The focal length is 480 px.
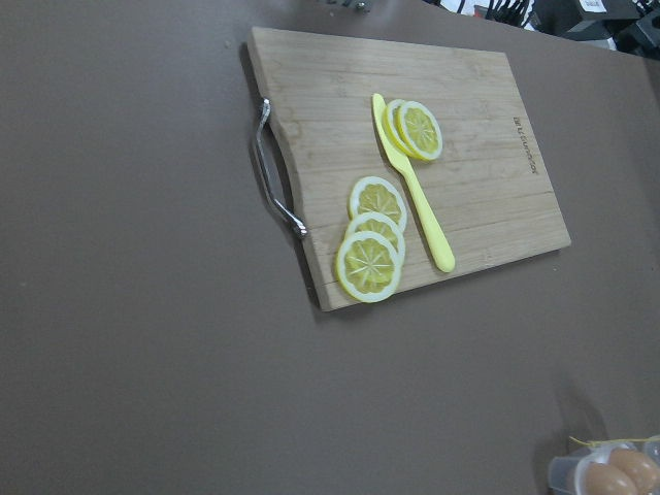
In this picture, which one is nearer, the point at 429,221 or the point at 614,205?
the point at 429,221

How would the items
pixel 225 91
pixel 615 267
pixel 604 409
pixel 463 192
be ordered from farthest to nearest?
pixel 615 267, pixel 604 409, pixel 463 192, pixel 225 91

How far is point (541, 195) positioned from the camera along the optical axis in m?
0.53

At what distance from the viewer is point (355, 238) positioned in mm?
377

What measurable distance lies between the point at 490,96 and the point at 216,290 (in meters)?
0.38

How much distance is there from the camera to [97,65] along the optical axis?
1.108 ft

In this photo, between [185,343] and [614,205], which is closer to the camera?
[185,343]

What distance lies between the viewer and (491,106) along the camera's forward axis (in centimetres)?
52.7

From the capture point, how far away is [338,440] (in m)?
0.36

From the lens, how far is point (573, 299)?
54.0cm

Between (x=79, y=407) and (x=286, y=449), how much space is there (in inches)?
5.36

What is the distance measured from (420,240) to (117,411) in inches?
10.61

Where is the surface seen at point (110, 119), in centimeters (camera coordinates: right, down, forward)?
(-15.3, -9.1, 33.3)

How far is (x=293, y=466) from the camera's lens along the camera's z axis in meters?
0.33

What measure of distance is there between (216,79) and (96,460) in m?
0.28

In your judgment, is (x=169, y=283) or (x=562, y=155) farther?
(x=562, y=155)

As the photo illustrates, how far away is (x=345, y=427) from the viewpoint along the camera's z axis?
36.2 centimetres

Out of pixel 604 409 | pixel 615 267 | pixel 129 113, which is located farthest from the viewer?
pixel 615 267

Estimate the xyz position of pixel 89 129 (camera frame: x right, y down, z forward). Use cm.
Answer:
(-16.3, -8.2, 32.4)

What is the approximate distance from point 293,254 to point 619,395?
41.9 centimetres

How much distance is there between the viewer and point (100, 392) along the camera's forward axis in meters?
0.29

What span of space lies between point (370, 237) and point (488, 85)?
10.69 inches

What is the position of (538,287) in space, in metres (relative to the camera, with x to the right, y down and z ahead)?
(0.224, 0.040, 0.515)
